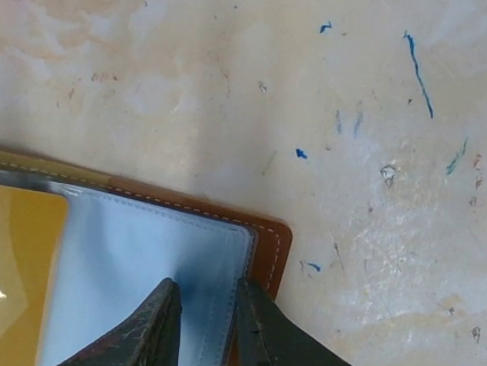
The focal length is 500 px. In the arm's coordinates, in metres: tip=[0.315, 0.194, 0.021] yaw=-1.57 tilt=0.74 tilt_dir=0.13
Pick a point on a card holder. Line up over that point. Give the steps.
Card holder: pixel (136, 243)
Spot straight below the gripper: (211, 283)
Error right in the picture ≈ -0.023 m
Error up in the picture ≈ 0.012 m
Picture right, in the arm's axes = (cos(yaw), sin(yaw)) = (cos(-1.57), sin(-1.57)) = (0.001, -1.000)
Picture up, in the arm's axes = (-sin(yaw), cos(yaw)) = (1.000, 0.001)
Move = error right · picture right + error up · picture up = -0.023 · (0.001, -1.000) + 0.012 · (1.000, 0.001) = (0.012, 0.023) m
Target = tip + move = (0.315, 0.194) + (0.012, 0.023) = (0.327, 0.217) m
Distance to move = √(0.012² + 0.023²) = 0.026 m
Lined up to begin with (within 0.02 m)? 0.026 ≥ 0.02, so no
